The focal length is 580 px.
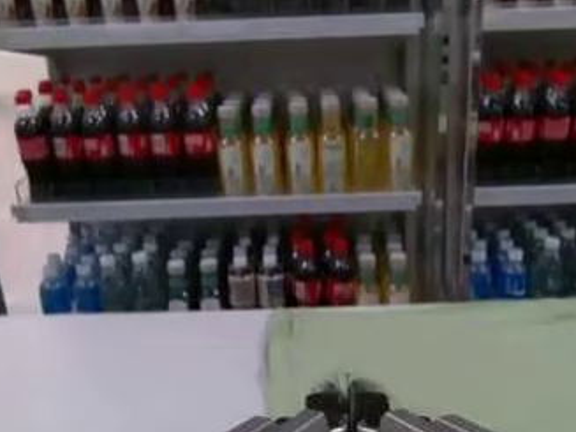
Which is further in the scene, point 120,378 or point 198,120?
point 198,120

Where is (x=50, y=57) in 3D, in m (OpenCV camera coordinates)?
(-0.608, -0.402, 1.530)

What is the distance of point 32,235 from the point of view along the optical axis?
1860mm

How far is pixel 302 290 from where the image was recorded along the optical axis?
1301mm

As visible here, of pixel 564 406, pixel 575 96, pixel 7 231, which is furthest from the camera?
pixel 7 231

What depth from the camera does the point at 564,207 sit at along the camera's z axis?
4.786ft

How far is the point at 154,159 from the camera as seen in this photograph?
4.100ft

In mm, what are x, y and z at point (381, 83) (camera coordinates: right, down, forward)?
(239, -335, 1495)

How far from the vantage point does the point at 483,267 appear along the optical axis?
1.281 metres

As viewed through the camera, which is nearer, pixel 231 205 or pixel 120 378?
pixel 120 378

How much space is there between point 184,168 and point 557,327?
908 millimetres

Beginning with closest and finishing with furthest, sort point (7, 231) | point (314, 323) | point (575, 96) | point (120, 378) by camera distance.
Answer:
point (120, 378)
point (314, 323)
point (575, 96)
point (7, 231)

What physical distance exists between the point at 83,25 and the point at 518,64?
0.962 meters

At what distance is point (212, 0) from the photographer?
3.919 feet

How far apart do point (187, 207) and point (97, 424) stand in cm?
85.3

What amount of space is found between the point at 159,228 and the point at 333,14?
0.682m

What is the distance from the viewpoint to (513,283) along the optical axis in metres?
1.281

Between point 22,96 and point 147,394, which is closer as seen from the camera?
point 147,394

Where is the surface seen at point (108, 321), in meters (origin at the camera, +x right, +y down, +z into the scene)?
(-0.172, 0.102, 0.557)

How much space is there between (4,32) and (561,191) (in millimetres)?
1184

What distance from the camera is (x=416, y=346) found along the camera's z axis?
0.489m

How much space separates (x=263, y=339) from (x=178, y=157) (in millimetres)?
798

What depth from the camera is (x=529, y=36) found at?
143.5 centimetres
